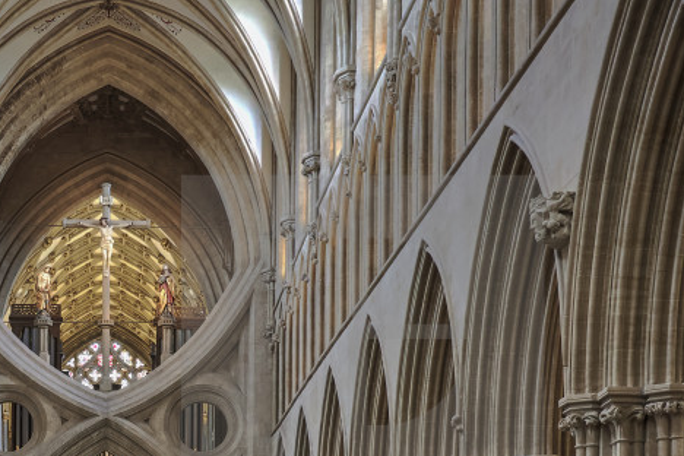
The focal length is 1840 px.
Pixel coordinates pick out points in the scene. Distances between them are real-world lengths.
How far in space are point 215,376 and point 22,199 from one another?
28.7 feet

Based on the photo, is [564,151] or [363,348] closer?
[564,151]

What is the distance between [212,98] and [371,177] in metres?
15.5

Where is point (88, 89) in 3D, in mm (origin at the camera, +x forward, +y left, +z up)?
(46163, 6297, 3420)

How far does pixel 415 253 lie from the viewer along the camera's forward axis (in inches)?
1017

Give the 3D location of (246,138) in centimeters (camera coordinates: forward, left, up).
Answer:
(4457, 230, 215)

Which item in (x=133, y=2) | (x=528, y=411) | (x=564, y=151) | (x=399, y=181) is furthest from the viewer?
(x=133, y=2)

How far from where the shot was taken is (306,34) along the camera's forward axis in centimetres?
3701

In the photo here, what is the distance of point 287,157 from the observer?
41.4 m

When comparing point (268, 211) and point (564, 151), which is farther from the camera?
point (268, 211)

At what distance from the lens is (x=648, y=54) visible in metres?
15.9

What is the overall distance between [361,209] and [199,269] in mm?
22438

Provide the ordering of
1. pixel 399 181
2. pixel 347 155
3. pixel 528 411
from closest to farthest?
pixel 528 411, pixel 399 181, pixel 347 155

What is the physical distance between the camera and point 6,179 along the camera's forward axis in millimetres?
50490

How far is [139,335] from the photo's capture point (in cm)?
6579

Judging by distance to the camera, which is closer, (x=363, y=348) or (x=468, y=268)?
(x=468, y=268)

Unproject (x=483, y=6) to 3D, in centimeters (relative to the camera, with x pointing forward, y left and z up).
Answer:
(2250, -171, 268)

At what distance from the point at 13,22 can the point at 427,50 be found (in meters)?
18.3

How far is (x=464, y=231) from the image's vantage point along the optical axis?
2232cm

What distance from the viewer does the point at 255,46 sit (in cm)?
4048

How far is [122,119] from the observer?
163 feet

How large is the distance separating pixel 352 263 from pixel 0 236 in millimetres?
21820

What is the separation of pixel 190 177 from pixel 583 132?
34.7 meters
